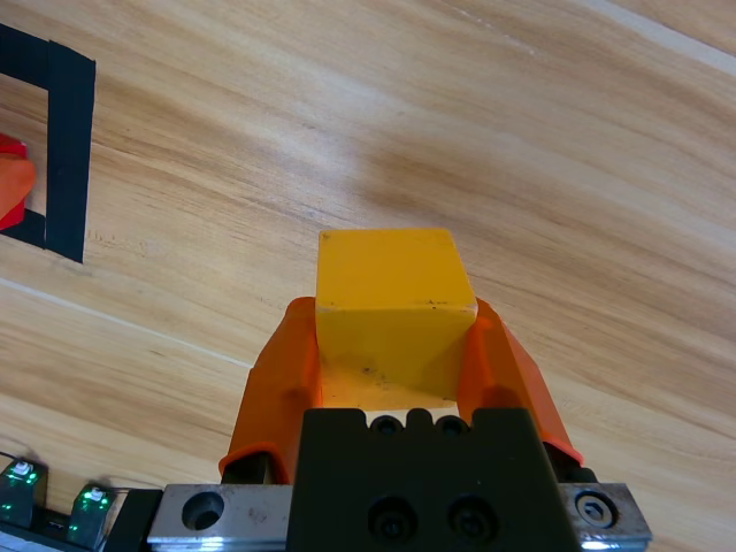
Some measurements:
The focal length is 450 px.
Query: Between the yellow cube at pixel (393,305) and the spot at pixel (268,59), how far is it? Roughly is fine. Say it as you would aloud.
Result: Thirteen centimetres
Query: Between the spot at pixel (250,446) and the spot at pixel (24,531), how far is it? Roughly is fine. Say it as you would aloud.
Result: Thirty-six centimetres
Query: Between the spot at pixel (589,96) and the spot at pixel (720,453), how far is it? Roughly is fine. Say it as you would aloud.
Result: Twenty-two centimetres
